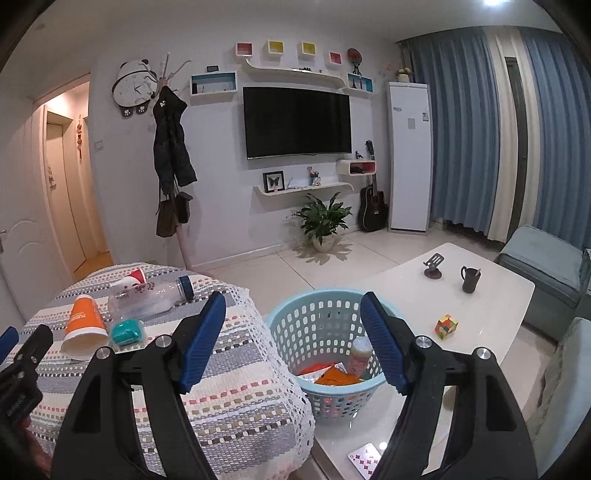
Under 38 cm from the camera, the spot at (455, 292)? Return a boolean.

False

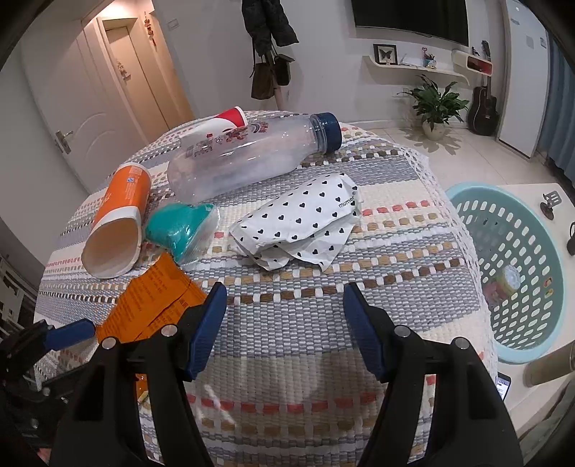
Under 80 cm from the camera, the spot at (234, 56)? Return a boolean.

False

